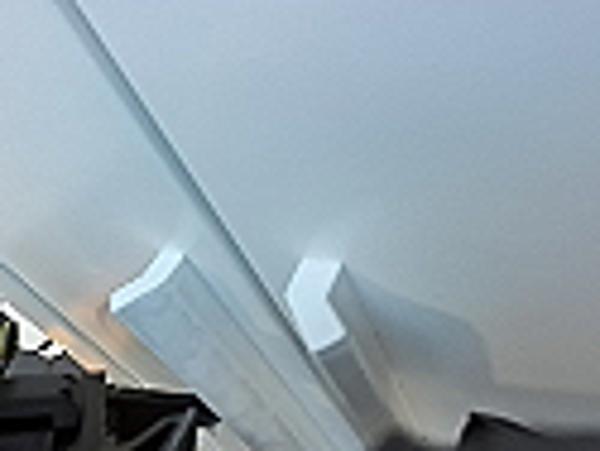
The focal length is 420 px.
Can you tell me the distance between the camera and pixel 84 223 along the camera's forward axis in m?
0.184

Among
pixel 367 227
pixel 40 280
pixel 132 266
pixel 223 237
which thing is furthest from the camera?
pixel 40 280

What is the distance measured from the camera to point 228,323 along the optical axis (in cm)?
17.4

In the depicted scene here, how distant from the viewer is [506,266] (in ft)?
0.310

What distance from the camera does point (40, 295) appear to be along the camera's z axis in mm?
335

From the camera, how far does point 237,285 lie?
157 mm

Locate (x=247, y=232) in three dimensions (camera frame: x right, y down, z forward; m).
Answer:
(-0.017, 0.002, 0.130)

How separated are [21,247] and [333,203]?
0.247m

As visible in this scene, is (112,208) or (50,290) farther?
(50,290)

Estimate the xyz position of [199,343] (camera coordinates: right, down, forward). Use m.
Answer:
(-0.041, 0.048, 0.167)

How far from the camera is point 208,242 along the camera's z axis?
0.145 m

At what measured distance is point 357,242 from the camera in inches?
4.38

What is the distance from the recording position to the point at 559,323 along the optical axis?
0.329ft

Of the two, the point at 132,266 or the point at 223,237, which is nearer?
the point at 223,237

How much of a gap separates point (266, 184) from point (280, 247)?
25 millimetres

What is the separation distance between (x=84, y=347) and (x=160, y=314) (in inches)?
11.87

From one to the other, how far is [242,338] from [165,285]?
0.157 ft

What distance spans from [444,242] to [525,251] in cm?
1.6

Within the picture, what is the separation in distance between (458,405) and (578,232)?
0.094 metres

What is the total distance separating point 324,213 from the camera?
4.30 inches

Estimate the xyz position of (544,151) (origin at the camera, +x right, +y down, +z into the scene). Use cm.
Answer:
(4.3, -1.3, 7.7)

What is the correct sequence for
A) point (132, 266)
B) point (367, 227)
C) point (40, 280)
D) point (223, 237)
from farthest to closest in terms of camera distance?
1. point (40, 280)
2. point (132, 266)
3. point (223, 237)
4. point (367, 227)
